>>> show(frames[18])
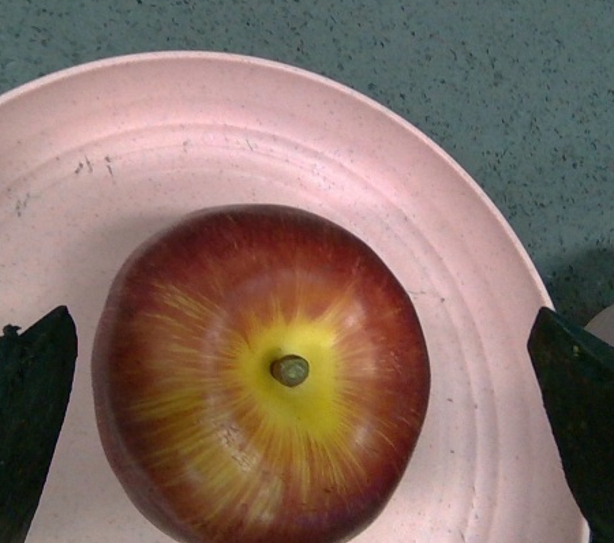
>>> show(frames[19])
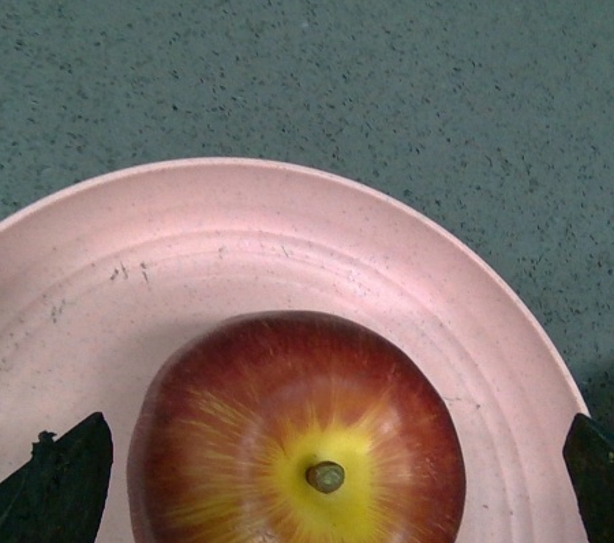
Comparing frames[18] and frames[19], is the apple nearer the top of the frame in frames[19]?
no

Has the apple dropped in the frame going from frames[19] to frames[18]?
no

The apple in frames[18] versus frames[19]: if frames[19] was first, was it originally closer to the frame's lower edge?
yes

